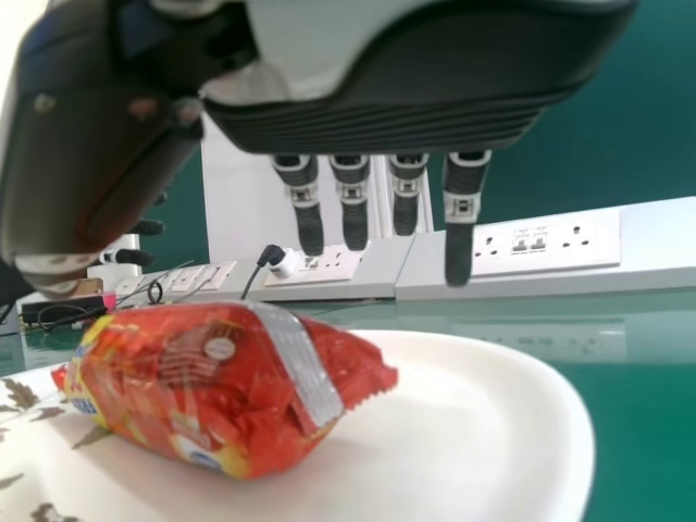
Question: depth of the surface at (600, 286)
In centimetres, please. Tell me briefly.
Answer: The camera sees the surface at (600, 286) at a depth of 36.6 centimetres.

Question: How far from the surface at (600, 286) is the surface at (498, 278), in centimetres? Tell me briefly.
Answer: A string stretched from the surface at (498, 278) to the surface at (600, 286) would measure 11.1 centimetres.

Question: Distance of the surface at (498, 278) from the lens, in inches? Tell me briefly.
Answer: Relative to the camera, the surface at (498, 278) sits at a depth of 17.2 inches.

